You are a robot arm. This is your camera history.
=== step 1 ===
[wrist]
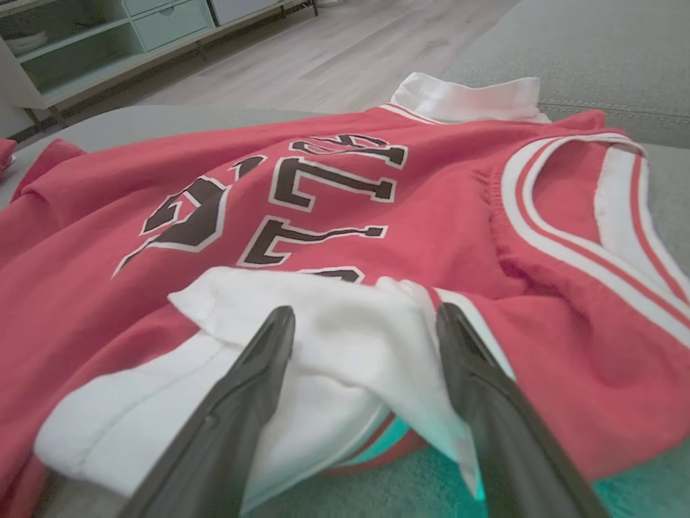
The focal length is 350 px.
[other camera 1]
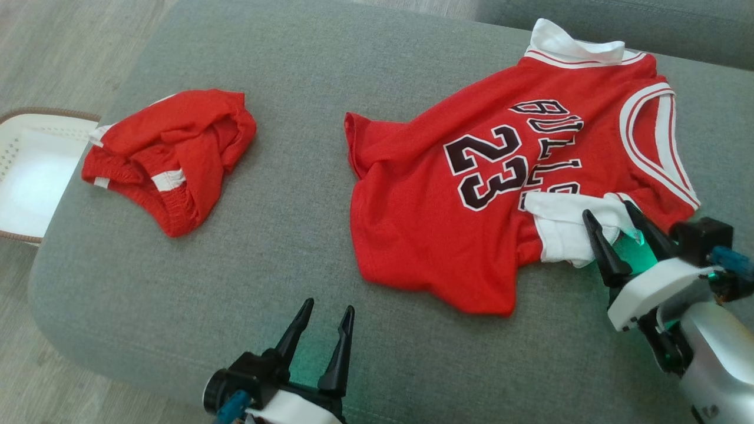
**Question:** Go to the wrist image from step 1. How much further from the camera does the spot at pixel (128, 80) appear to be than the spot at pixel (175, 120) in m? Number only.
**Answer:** 1.675

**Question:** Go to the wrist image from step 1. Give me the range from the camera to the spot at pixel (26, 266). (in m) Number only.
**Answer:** 0.193

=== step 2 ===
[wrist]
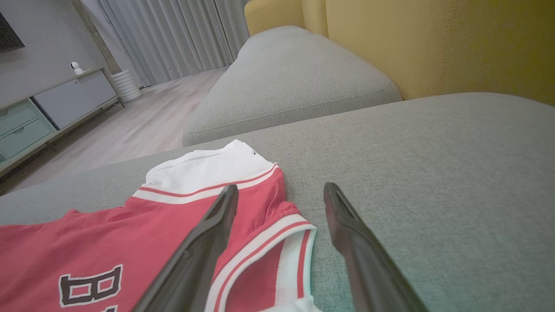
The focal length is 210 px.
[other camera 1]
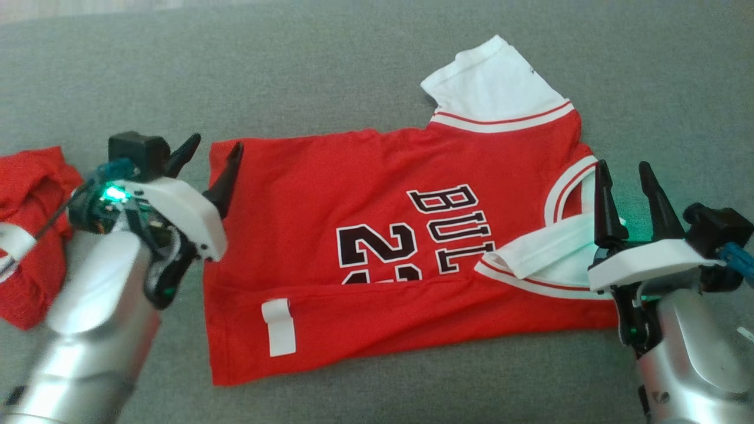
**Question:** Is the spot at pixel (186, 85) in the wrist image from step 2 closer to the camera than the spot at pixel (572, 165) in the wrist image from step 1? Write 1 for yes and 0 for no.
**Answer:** 0

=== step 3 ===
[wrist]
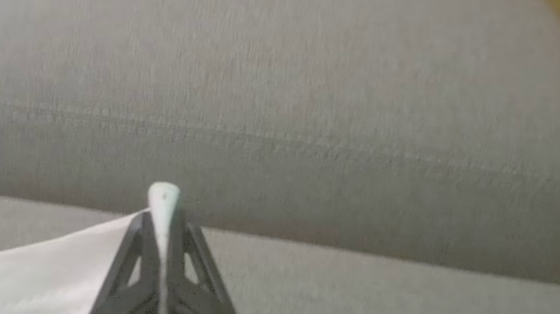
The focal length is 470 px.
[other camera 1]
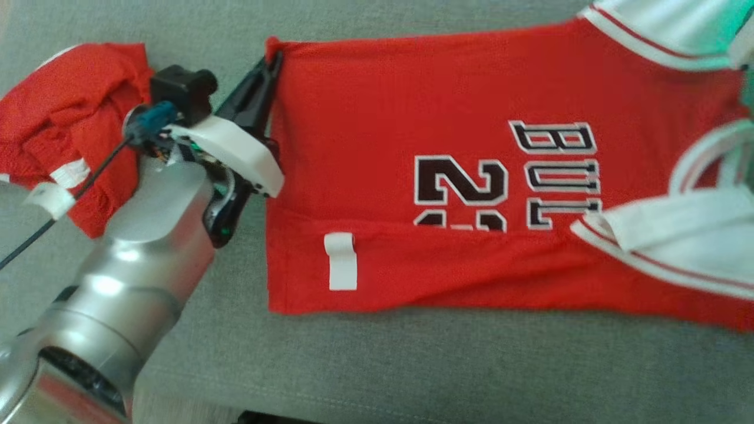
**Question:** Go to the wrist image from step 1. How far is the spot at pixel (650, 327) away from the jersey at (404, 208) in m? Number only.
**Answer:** 0.108

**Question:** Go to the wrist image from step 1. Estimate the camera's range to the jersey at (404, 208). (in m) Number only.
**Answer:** 0.173

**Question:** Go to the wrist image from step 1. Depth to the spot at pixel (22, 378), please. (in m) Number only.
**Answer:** 0.128

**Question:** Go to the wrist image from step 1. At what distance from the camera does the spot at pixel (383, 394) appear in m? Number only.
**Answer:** 0.086

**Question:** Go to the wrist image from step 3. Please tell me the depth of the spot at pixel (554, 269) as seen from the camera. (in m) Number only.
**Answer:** 0.361

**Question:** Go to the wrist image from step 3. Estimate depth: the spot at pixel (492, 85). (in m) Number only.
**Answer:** 0.365

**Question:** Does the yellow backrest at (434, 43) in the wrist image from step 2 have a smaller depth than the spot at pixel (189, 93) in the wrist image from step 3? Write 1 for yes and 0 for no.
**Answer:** 0

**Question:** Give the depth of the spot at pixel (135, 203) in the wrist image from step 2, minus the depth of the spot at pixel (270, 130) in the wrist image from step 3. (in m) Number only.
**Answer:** -0.109

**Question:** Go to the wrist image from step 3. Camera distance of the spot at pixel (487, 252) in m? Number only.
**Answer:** 0.345

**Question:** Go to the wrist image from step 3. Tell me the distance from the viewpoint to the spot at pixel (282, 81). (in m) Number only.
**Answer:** 0.332

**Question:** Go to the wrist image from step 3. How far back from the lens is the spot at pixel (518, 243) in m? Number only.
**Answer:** 0.348

